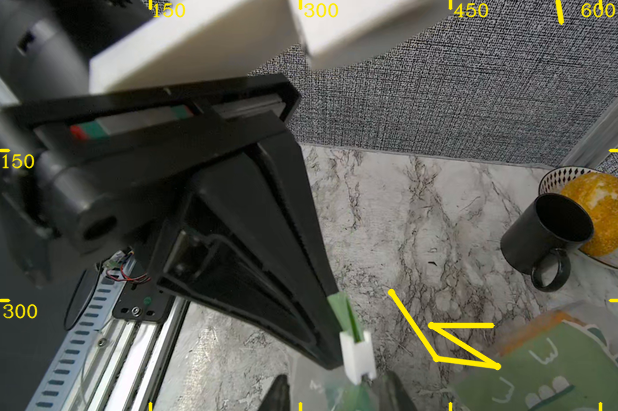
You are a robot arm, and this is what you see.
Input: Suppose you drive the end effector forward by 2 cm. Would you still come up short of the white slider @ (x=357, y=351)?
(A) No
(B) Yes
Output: A
